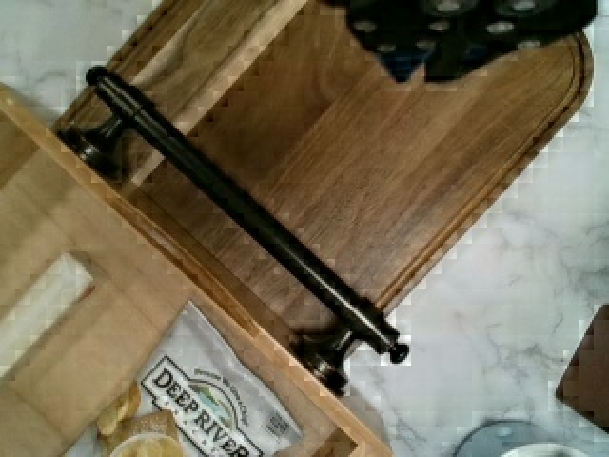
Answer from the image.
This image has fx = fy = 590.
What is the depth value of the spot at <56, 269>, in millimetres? 442
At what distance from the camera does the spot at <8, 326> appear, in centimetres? 44.3
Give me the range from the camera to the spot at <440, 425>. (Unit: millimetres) 480
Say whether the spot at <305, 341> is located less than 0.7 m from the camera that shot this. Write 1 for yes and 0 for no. 1
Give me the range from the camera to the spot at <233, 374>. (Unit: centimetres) 44.2
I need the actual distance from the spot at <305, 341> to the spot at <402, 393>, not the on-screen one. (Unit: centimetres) 12.8
